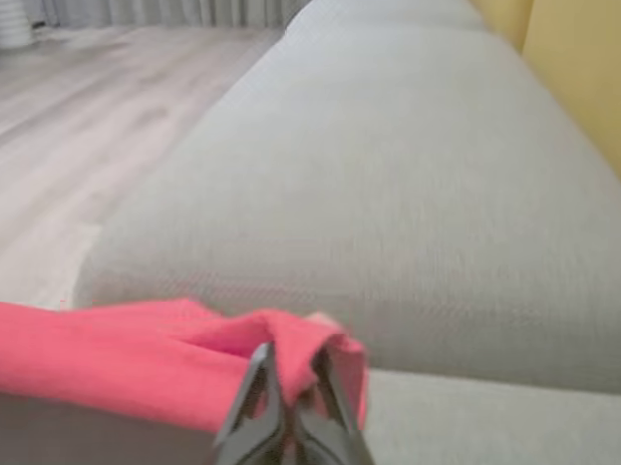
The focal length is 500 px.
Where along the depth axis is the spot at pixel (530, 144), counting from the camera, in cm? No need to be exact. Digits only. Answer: 60
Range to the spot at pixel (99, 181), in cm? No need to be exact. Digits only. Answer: 138
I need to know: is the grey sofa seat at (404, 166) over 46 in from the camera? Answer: No
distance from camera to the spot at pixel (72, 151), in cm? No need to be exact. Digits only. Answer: 157
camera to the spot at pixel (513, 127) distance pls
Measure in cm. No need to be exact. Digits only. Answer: 64
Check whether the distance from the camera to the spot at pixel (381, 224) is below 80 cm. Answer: Yes
